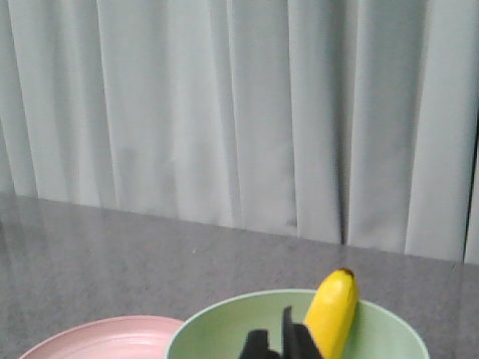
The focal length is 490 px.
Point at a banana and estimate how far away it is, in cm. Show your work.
Position in the image: (331, 311)
Edge pixels: (309, 308), (351, 322)
Size in pixels = sqrt((351 - 309)**2 + (322 - 308)**2) = 44 px
Real size ~ 3.8 cm
Distance = focal length * real size / size in pixels = 490 * 3.8 / 44 = 42.3 cm
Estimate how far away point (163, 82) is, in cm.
93.6
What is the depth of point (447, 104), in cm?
71.8
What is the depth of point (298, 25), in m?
0.77
